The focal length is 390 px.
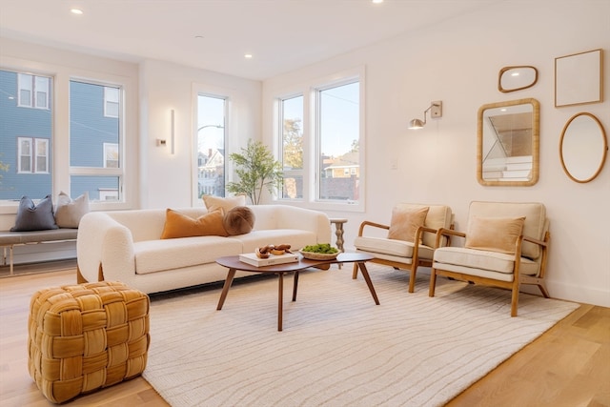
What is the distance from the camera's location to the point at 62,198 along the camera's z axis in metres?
4.87

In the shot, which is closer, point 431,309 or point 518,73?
point 431,309

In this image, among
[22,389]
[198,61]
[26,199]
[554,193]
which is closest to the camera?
[22,389]

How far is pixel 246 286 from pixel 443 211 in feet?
7.00

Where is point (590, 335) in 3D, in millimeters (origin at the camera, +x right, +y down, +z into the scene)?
(1861, 864, 2543)

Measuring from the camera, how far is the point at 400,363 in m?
2.10

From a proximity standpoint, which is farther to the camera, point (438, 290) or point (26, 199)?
point (26, 199)

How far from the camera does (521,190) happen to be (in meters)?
3.67

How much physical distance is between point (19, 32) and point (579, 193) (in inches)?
240

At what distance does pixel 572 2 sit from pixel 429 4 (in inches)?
46.9

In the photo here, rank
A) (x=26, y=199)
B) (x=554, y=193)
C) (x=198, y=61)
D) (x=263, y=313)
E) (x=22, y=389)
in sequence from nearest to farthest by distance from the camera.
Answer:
(x=22, y=389) < (x=263, y=313) < (x=554, y=193) < (x=26, y=199) < (x=198, y=61)

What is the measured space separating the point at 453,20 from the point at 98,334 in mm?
4279

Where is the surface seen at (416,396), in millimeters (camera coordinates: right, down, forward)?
(510, 877, 1776)

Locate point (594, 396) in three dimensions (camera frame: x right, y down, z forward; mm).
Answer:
(1343, 894, 1812)

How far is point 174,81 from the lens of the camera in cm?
573

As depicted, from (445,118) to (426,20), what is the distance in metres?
1.08

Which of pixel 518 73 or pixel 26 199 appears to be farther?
pixel 26 199

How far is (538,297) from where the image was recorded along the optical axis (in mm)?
3459

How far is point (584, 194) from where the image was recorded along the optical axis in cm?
329

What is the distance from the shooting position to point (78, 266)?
3.64m

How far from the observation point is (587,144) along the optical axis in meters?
3.27

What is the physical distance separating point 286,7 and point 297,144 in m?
2.59

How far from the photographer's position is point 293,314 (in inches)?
114
